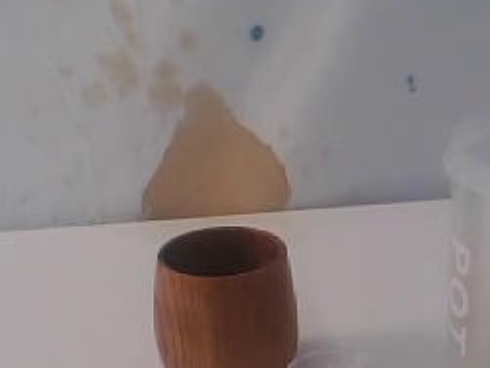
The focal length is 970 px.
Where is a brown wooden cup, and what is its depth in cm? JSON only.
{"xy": [227, 335], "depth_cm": 47.4}
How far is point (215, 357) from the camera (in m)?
0.48
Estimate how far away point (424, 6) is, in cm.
65.7
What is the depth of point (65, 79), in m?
0.66
